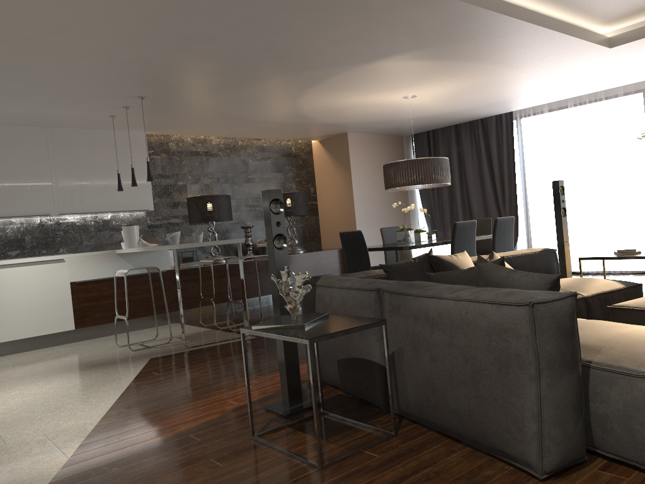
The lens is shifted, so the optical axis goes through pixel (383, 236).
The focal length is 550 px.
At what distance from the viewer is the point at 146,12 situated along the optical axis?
11.6 feet

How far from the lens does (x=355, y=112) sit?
726 cm

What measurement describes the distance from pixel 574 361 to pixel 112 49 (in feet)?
12.8

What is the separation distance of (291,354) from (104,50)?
9.07 ft

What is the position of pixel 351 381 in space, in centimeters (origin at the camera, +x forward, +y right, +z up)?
(322, -19, -84)

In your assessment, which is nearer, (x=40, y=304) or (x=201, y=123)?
(x=40, y=304)

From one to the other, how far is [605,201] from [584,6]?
12.5ft

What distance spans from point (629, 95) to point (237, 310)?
6.11 m

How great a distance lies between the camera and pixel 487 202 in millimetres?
8930

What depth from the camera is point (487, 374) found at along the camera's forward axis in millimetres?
2211

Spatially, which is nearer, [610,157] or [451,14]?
[451,14]

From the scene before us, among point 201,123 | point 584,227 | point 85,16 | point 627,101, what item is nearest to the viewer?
point 85,16

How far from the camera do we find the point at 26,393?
413 cm

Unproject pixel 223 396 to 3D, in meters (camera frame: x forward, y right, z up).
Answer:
(3.58, -1.03, -1.03)

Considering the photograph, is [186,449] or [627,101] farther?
[627,101]

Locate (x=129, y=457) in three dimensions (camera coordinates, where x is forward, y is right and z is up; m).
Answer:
(2.69, -1.23, -1.07)

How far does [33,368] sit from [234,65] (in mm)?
3279

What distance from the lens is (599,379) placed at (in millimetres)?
2161

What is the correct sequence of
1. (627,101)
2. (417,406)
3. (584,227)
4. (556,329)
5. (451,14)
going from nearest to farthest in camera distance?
(556,329), (417,406), (451,14), (627,101), (584,227)

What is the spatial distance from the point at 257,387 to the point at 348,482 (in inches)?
65.7

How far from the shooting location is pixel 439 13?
159 inches

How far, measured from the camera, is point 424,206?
9873 millimetres

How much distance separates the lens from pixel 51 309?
20.0 feet
